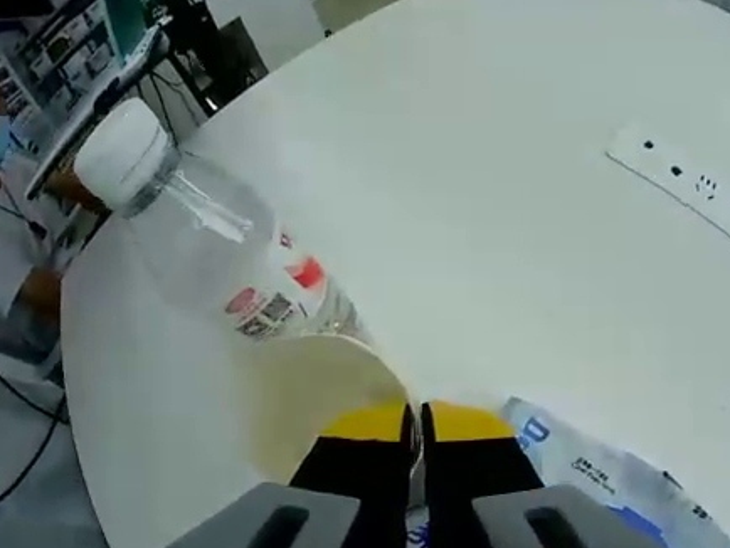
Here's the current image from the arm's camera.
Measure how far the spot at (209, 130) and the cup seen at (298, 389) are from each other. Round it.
17 in

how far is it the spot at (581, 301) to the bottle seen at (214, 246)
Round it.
8 in

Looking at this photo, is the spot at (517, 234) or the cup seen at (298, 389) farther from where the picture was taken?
the spot at (517, 234)

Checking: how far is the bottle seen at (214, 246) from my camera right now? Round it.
5 in

